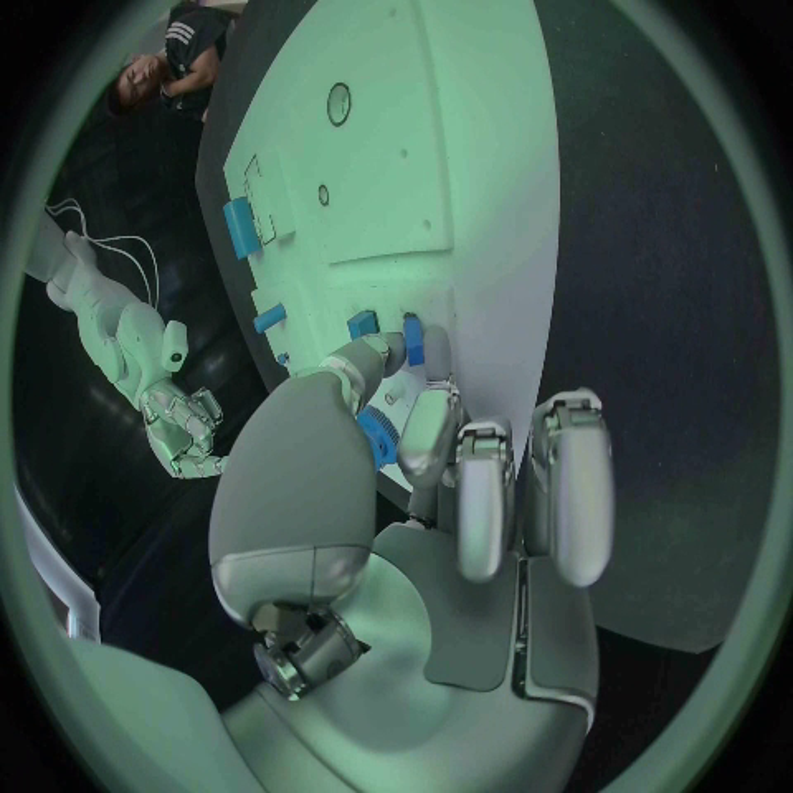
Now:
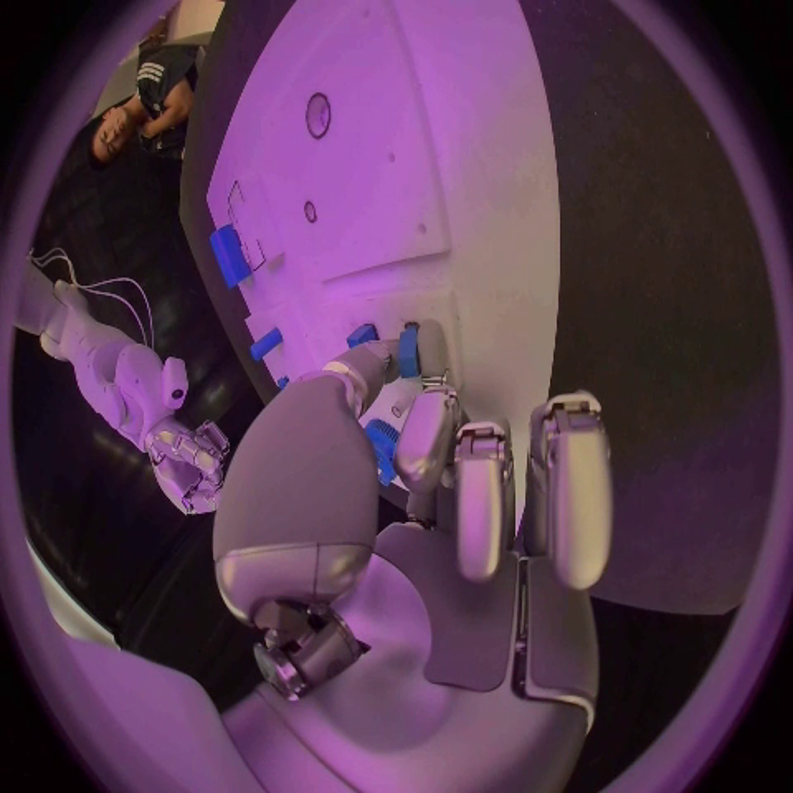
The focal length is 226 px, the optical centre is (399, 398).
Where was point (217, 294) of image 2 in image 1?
[225, 264]
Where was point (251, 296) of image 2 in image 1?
[259, 270]
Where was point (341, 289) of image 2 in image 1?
[346, 274]
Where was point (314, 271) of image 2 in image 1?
[322, 253]
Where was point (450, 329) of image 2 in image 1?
[446, 325]
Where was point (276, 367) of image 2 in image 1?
[277, 343]
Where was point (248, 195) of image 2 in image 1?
[265, 171]
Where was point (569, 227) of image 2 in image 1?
[567, 240]
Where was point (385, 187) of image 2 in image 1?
[396, 181]
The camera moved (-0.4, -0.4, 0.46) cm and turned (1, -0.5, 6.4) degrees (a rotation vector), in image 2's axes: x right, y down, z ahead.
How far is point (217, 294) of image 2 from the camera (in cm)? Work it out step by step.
Match in image 1: (225, 264)
Lens distortion: too large to triangulate
Estimated depth ~ 31.8 cm
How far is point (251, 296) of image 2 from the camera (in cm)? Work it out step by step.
Match in image 1: (259, 270)
Lens distortion: too large to triangulate
Estimated depth ~ 25.6 cm
